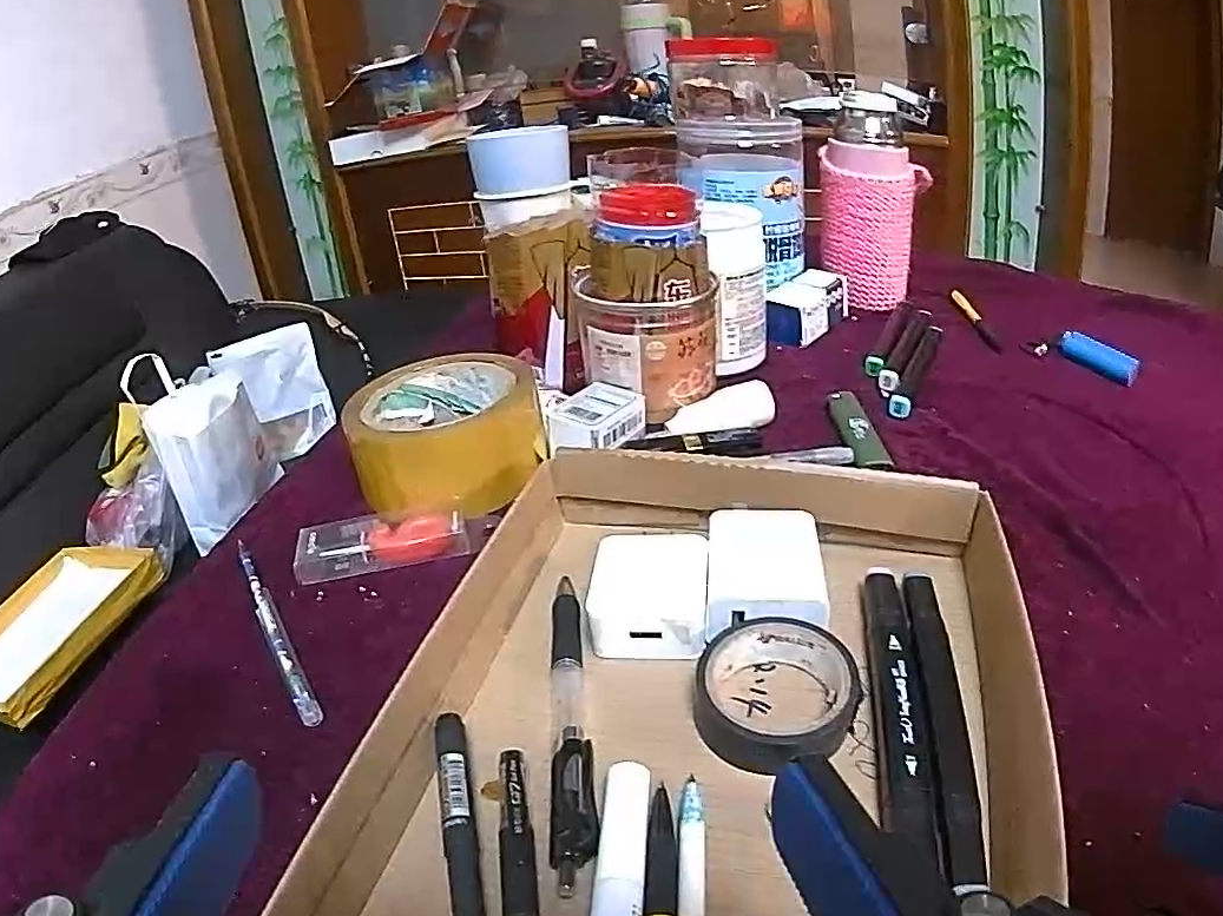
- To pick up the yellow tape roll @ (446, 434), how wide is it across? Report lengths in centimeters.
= 10.4
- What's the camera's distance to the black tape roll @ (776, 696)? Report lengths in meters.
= 0.251
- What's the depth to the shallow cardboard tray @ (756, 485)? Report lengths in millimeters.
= 310
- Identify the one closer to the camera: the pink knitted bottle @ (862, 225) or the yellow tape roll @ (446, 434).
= yellow tape roll
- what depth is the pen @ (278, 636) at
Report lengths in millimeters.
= 314
